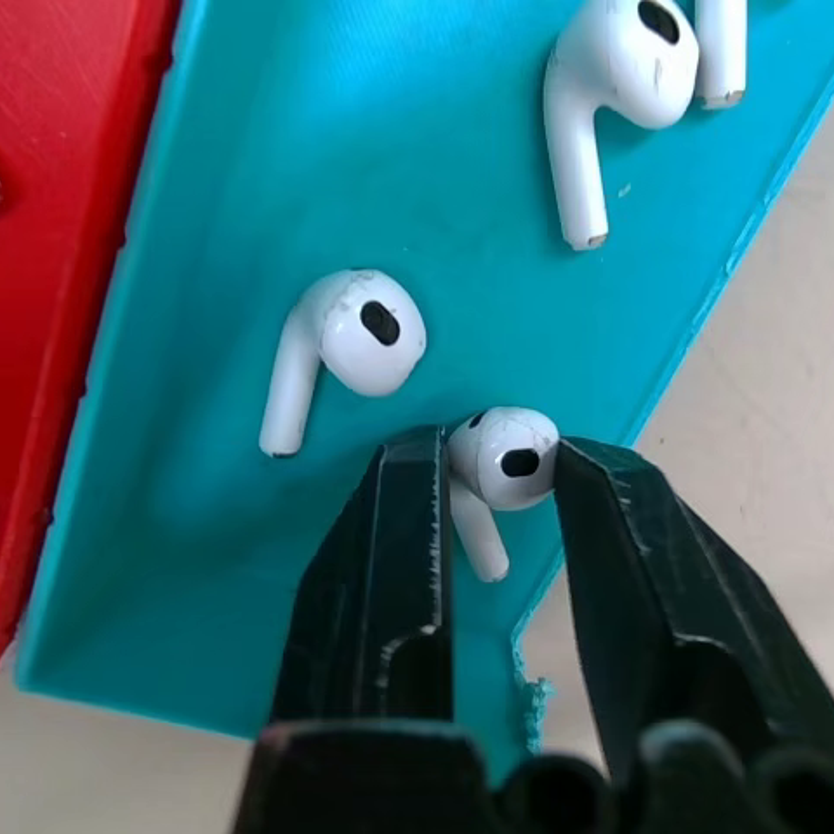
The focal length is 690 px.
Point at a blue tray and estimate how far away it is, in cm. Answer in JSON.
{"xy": [334, 134], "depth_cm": 8.7}
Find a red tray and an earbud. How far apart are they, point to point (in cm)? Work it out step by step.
Red tray: pixel (49, 82), depth ≈ 8.0 cm
Earbud: pixel (353, 322), depth ≈ 8.7 cm
Offset in the image plane ≈ 4.5 cm
Depth offset = 8.7 - 8.0 = 0.7 cm
Distance = √(offset in the image plane² + depth offset²) = √(4.5² + 0.7²) = 4.6 cm
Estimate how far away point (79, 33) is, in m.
0.078
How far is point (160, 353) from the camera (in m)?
0.087
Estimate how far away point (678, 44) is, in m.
0.078
